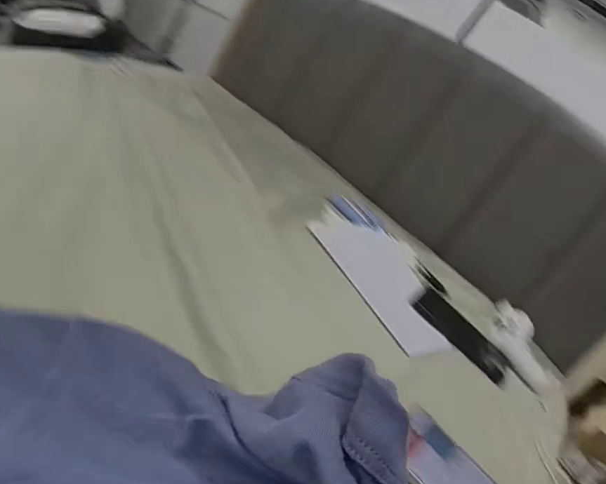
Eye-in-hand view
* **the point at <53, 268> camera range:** 10.0 inches
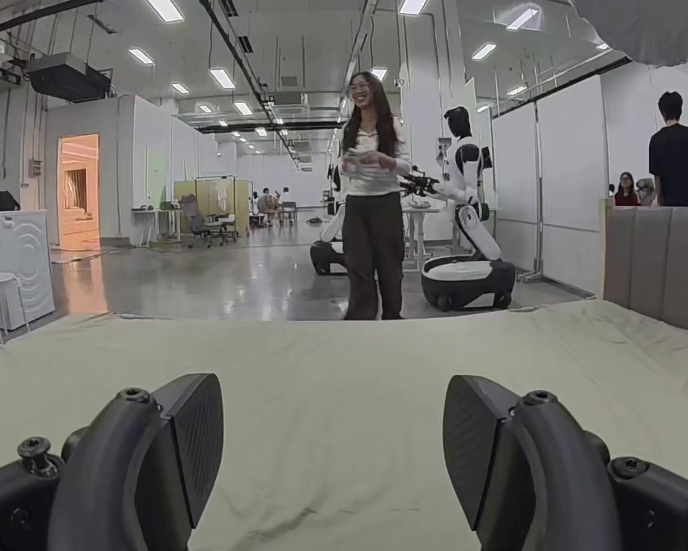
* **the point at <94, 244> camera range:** 259.5 inches
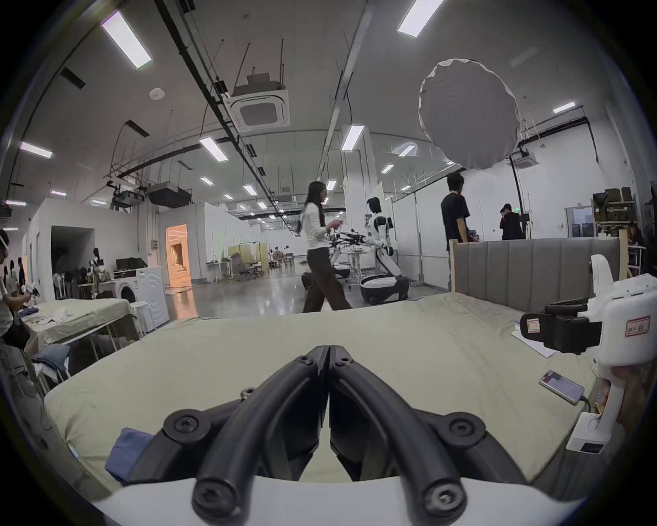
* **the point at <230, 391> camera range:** 16.5 inches
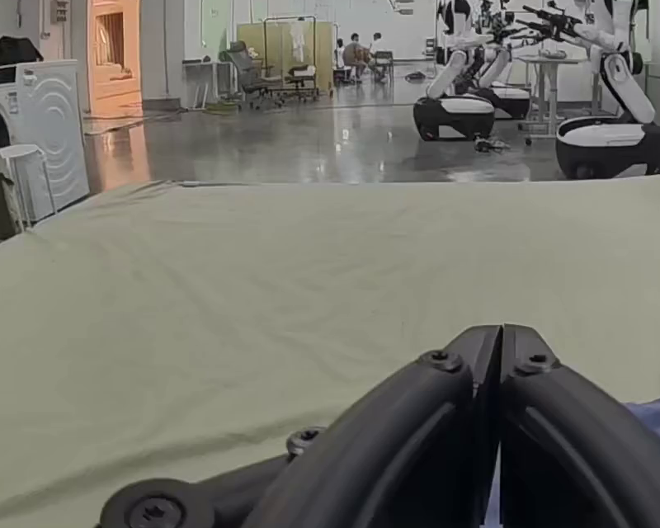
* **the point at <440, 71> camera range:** 147.9 inches
